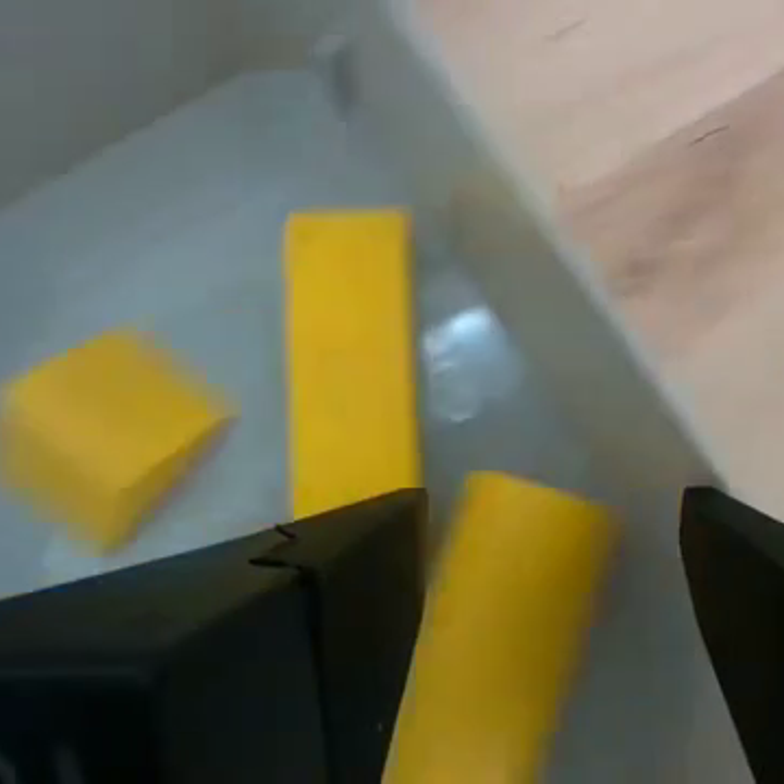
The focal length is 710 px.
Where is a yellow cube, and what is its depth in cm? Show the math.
Position in the image: (105, 425)
Opposite edges: (32, 505), (163, 348)
Size in pixels = sqrt((163 - 32)^2 + (505 - 348)^2) = 204 px
Physical size ≈ 4.1 cm
Depth = focal length * physical size / size in pixels = 710 * 4.1 / 204 = 14.3 cm
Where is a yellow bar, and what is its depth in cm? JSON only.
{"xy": [497, 621], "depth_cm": 11.9}
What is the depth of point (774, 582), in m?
0.077
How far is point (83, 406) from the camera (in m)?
0.135
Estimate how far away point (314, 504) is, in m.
0.123
